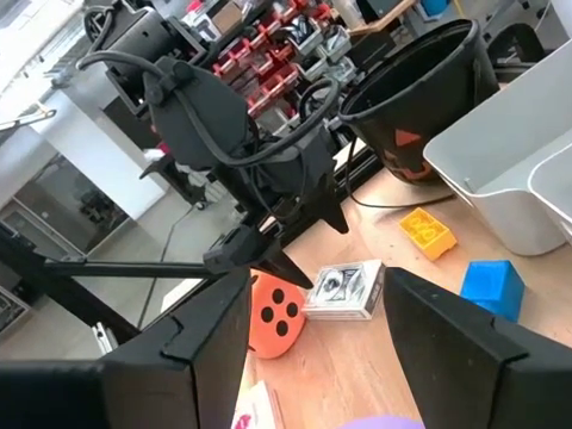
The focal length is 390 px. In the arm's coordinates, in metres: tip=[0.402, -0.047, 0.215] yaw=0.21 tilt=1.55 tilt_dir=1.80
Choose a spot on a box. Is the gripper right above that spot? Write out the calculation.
Box: at (342, 298)
Going straight down, the gripper lands: below the image
Offset right in the image ≈ -0.071 m
Offset up in the image ≈ 0.257 m
Image right, in the arm's axes = (cos(yaw), sin(yaw)) = (cos(0.21), sin(0.21)) = (0.978, 0.208)
Image up, in the arm's axes = (-sin(yaw), cos(yaw)) = (-0.208, 0.978)
Move = offset right * image right + offset up * image up = -0.071 * (0.978, 0.208) + 0.257 * (-0.208, 0.978) = (-0.123, 0.237) m
Goal = tip + move = (0.402, -0.047) + (-0.123, 0.237) = (0.279, 0.190) m
Length of the move = sqrt((-0.123)^2 + 0.237^2) = 0.267 m
Lined up (within 0.02 m)? 0.267 >= 0.02, so no
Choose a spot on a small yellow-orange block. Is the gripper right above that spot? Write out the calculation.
Small yellow-orange block: at (433, 237)
Going straight down, the gripper lands: below the image
Offset right in the image ≈ 0.043 m
Offset up in the image ≈ 0.254 m
Image right, in the arm's axes = (cos(yaw), sin(yaw)) = (cos(0.21), sin(0.21)) = (0.978, 0.208)
Image up, in the arm's axes = (-sin(yaw), cos(yaw)) = (-0.208, 0.978)
Move = offset right * image right + offset up * image up = 0.043 * (0.978, 0.208) + 0.254 * (-0.208, 0.978) = (-0.011, 0.257) m
Goal = tip + move = (0.402, -0.047) + (-0.011, 0.257) = (0.391, 0.210) m
Length of the move = sqrt((-0.011)^2 + 0.257^2) = 0.257 m
Lined up (within 0.02 m)? 0.257 >= 0.02, so no
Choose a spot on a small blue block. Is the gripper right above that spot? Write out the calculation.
Small blue block: at (493, 284)
Going straight down, the gripper lands: below the image
Offset right in the image ≈ 0.054 m
Offset up in the image ≈ 0.151 m
Image right, in the arm's axes = (cos(yaw), sin(yaw)) = (cos(0.21), sin(0.21)) = (0.978, 0.208)
Image up, in the arm's axes = (-sin(yaw), cos(yaw)) = (-0.208, 0.978)
Move = offset right * image right + offset up * image up = 0.054 * (0.978, 0.208) + 0.151 * (-0.208, 0.978) = (0.021, 0.159) m
Goal = tip + move = (0.402, -0.047) + (0.021, 0.159) = (0.423, 0.112) m
Length of the move = sqrt(0.021^2 + 0.159^2) = 0.160 m
Lined up (within 0.02 m)? 0.160 >= 0.02, so no
